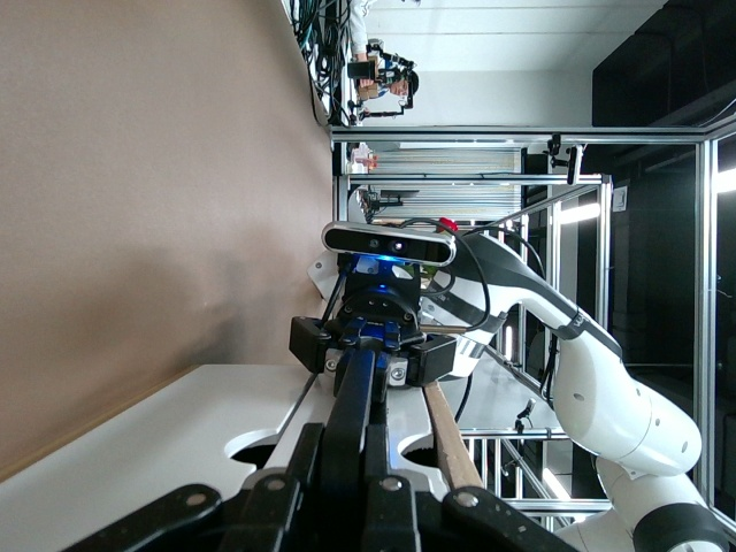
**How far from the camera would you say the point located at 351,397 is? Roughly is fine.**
0.17 meters

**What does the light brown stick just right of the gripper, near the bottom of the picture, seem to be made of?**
Wood

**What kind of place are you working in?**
It looks like an indoor robotics lab or workshop with metal framing.

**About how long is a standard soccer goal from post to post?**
A full-size soccer goal is about 7.32 metres wide between the posts.

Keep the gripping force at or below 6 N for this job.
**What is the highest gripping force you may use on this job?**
6 N

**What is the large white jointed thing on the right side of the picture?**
A robot arm

